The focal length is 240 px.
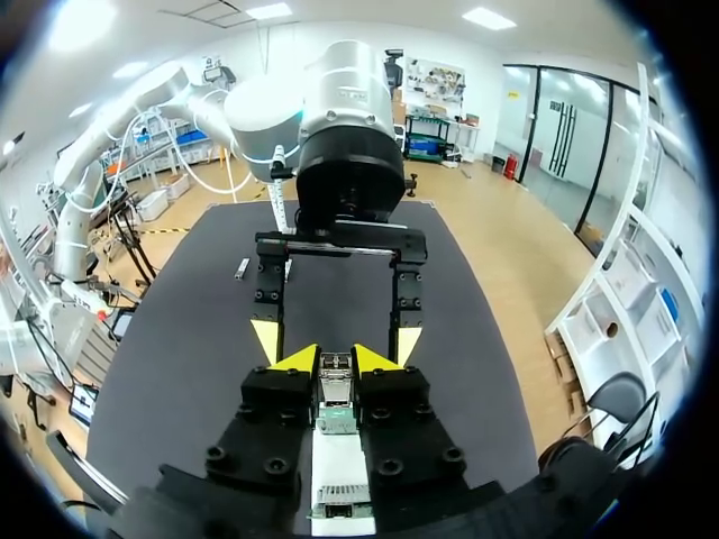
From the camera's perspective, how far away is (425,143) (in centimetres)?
320.5

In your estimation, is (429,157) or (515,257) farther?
(429,157)

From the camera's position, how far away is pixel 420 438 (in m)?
0.054

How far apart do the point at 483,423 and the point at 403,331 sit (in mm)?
213

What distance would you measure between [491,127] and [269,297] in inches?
196.08

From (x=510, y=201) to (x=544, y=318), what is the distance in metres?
1.940

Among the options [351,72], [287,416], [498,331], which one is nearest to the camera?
[287,416]

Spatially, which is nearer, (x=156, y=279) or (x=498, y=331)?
(x=498, y=331)

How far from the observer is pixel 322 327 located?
0.343 m

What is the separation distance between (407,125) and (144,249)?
12.853 feet

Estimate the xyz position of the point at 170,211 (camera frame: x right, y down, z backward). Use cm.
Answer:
(-213.0, -61.7, -227.8)

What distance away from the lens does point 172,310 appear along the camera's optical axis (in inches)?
13.70

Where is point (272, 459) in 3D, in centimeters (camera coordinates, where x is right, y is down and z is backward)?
(-1.9, 5.2, -4.4)

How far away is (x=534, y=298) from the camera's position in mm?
1290

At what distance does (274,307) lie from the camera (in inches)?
6.49

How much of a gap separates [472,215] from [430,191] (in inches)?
22.78

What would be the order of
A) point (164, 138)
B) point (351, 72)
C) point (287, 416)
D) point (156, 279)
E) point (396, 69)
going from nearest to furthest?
point (287, 416) → point (351, 72) → point (156, 279) → point (396, 69) → point (164, 138)

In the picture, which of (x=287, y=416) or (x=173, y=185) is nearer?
(x=287, y=416)

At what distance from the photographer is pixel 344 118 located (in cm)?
16.4

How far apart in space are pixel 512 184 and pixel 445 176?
4.450 ft

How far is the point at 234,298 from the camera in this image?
1.248 feet

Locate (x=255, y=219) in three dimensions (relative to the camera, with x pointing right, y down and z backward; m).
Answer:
(-0.228, -0.109, -0.571)

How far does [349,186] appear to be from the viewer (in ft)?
0.438
